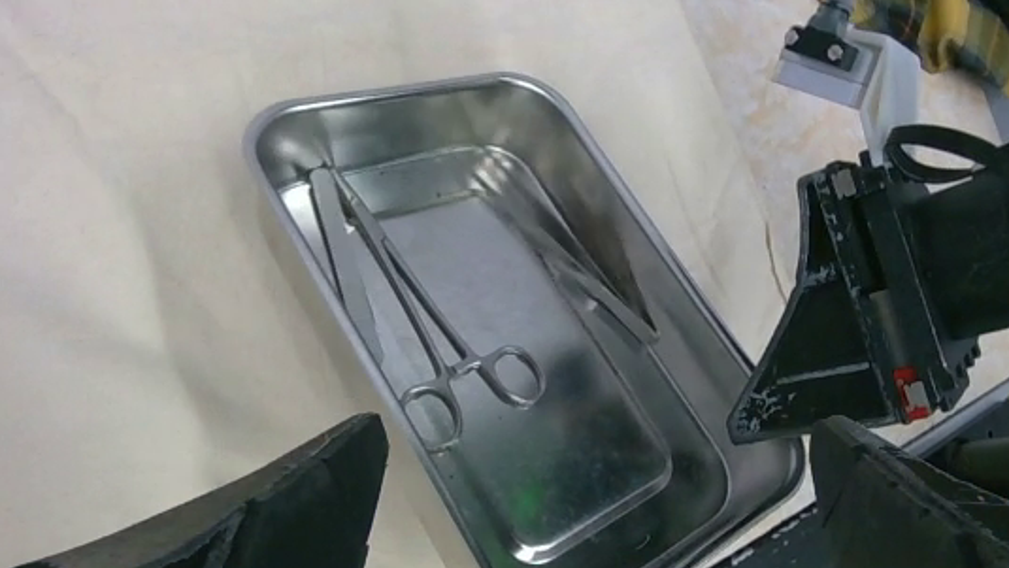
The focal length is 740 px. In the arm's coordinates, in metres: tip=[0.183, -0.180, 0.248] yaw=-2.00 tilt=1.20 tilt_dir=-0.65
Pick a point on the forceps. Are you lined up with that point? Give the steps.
Forceps: at (479, 370)
Where the gripper would land if it went straight down: (364, 497)
Offset right in the image ≈ 0.046 m
Offset up in the image ≈ 0.062 m
Image right, in the arm's axes = (cos(yaw), sin(yaw)) = (cos(-2.00), sin(-2.00)) = (-0.416, -0.909)
Image up, in the arm's axes = (-sin(yaw), cos(yaw)) = (0.909, -0.416)
Move = offset right * image right + offset up * image up = 0.046 * (-0.416, -0.909) + 0.062 * (0.909, -0.416) = (0.037, -0.068) m
New position = tip + move = (0.183, -0.180) + (0.037, -0.068) = (0.220, -0.248) m
Distance to move = sqrt(0.037^2 + (-0.068)^2) = 0.077 m
Lined up (within 0.02 m)? 0.077 >= 0.02, so no
